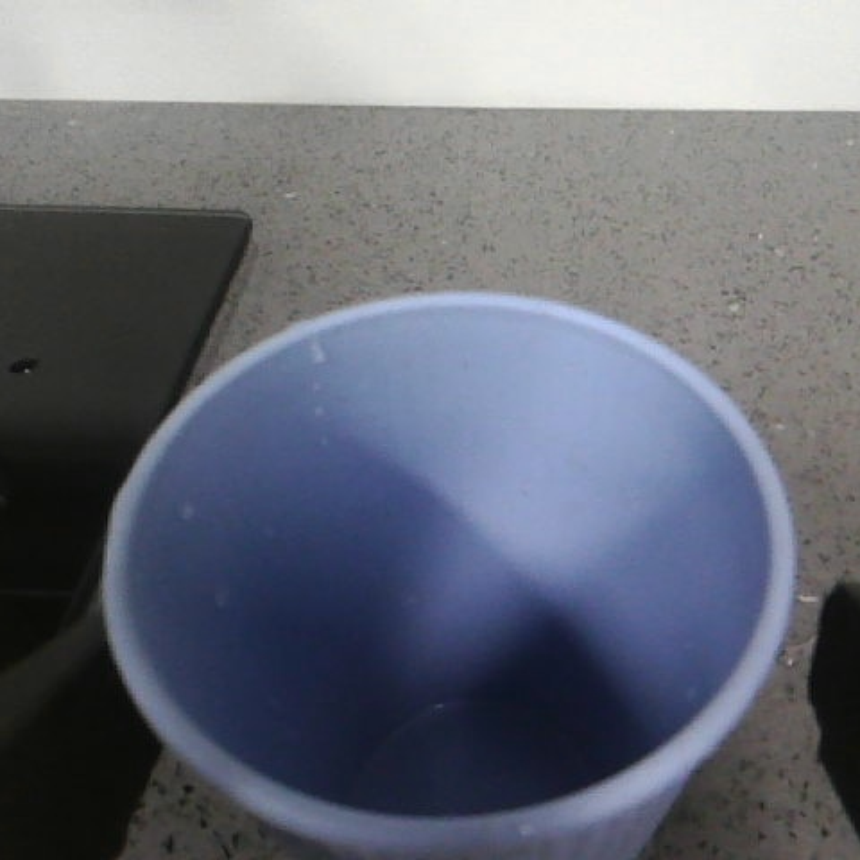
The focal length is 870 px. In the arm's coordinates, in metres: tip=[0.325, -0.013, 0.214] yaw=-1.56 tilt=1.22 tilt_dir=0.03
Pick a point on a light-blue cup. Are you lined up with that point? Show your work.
Light-blue cup: at (448, 583)
Going straight down, the gripper lands: below the picture
Gap right in the picture ≈ -0.013 m
Gap up in the picture ≈ 0.035 m
Picture right, in the arm's axes = (cos(yaw), sin(yaw)) = (cos(-1.56), sin(-1.56)) = (0.011, -1.000)
Picture up, in the arm's axes = (-sin(yaw), cos(yaw)) = (1.000, 0.011)
Move = gap right × picture right + gap up × picture up = -0.013 × (0.011, -1.000) + 0.035 × (1.000, 0.011) = (0.035, 0.013) m
New position = tip + move = (0.325, -0.013) + (0.035, 0.013) = (0.360, 0.000) m
Length of the move = √(0.035² + 0.013²) = 0.037 m
Lined up (within 0.02 m)? 0.037 ≥ 0.02, so no
